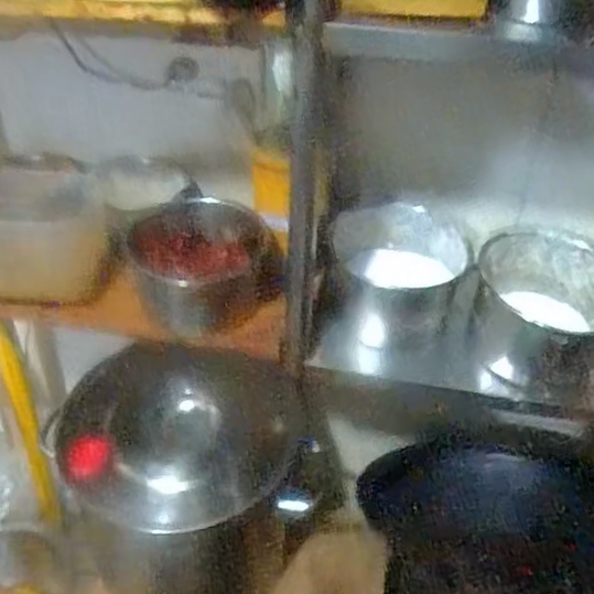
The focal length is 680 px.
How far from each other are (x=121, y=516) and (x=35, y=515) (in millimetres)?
358

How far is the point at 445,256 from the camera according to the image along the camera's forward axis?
92.4 cm

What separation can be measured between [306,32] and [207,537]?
644mm

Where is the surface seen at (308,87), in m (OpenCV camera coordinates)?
(0.011, -0.217, 0.692)

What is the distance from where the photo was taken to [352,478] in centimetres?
123.4

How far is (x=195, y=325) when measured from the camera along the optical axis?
87.4cm

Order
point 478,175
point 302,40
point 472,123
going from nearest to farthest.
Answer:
point 302,40 < point 472,123 < point 478,175

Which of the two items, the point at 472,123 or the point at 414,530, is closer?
the point at 472,123

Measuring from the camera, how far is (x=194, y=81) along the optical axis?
0.910 m

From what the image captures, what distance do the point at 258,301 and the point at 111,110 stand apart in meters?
0.380

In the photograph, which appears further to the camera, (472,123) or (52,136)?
(52,136)

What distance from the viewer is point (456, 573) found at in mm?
1136

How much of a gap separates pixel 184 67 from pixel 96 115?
8.30 inches

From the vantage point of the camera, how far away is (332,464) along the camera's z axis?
105.7 cm

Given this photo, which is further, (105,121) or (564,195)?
(105,121)

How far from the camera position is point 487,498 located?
3.700 feet

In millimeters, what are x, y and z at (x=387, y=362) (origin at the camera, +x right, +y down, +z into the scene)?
(108, 77, 820)

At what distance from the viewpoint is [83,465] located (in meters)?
1.004

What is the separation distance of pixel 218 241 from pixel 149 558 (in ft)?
1.391

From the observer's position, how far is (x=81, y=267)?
0.858m

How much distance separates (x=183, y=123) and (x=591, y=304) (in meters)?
0.630

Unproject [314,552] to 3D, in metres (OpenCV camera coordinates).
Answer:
(0.033, 0.477, 1.301)

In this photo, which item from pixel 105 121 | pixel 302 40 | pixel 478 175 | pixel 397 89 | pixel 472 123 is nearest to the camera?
pixel 302 40
